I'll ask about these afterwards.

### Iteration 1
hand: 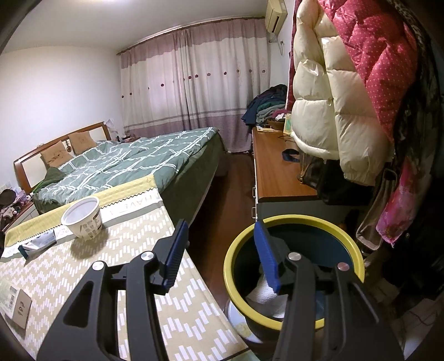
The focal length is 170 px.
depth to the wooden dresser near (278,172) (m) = 0.8
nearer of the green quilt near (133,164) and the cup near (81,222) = cup
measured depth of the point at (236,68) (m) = 2.4

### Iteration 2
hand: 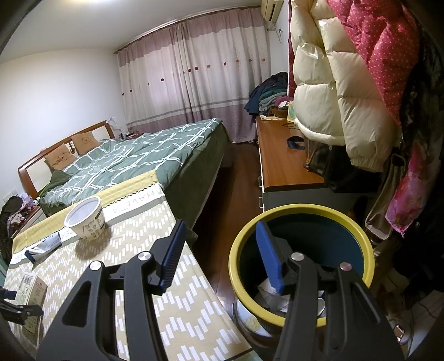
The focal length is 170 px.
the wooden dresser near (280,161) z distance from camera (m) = 0.8
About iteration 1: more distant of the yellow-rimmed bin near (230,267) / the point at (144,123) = point at (144,123)
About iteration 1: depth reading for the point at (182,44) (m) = 2.3
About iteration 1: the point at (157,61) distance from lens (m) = 2.5
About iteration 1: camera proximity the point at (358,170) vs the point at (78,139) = point at (358,170)
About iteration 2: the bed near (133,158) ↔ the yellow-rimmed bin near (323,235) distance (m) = 1.4
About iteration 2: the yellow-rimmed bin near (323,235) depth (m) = 0.3
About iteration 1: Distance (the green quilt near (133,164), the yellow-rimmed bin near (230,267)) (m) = 1.2
